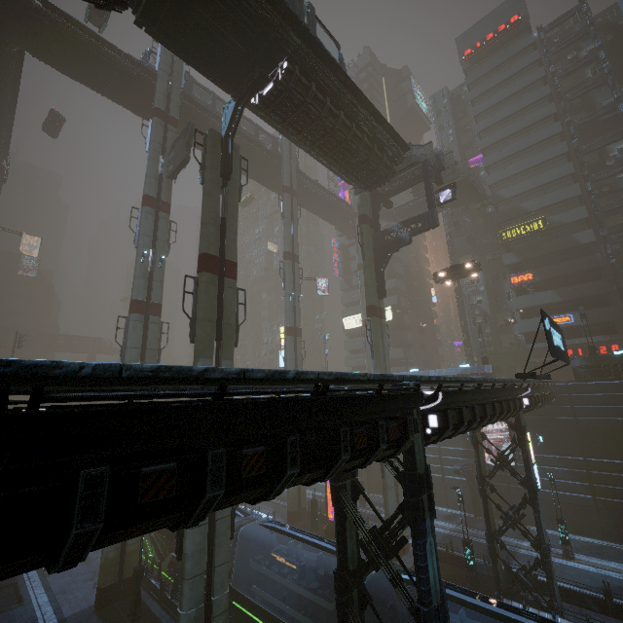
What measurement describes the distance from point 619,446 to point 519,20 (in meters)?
55.0

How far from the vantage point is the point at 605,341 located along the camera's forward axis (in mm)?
33469

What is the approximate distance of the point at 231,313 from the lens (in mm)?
16688

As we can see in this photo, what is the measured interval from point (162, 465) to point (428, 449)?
36295 millimetres

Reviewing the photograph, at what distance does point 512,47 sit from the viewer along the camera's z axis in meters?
44.4

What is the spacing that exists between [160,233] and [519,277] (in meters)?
41.0

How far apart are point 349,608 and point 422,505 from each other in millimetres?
3955

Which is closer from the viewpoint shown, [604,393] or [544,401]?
[544,401]

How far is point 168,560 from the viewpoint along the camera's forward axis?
21312mm

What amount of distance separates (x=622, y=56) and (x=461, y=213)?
25884mm

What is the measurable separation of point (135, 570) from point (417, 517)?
18.8m

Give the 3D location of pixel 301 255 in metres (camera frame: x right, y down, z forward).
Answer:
(-2.61, -14.29, 79.50)

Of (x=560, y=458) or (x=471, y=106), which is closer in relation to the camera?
(x=560, y=458)

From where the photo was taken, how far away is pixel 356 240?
162ft

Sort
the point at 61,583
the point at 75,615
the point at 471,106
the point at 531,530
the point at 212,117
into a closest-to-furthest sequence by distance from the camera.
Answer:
the point at 75,615 → the point at 61,583 → the point at 531,530 → the point at 212,117 → the point at 471,106

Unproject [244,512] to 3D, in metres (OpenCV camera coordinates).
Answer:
(-4.08, 12.31, 19.08)

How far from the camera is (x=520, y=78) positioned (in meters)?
43.3

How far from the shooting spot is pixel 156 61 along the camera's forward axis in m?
29.2

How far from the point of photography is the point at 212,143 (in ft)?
59.6

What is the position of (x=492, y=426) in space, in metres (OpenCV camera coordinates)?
(17.71, 11.31, 30.55)

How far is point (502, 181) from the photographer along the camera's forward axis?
140 feet

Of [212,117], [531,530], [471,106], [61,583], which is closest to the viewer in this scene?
[61,583]

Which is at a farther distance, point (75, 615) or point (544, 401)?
point (544, 401)
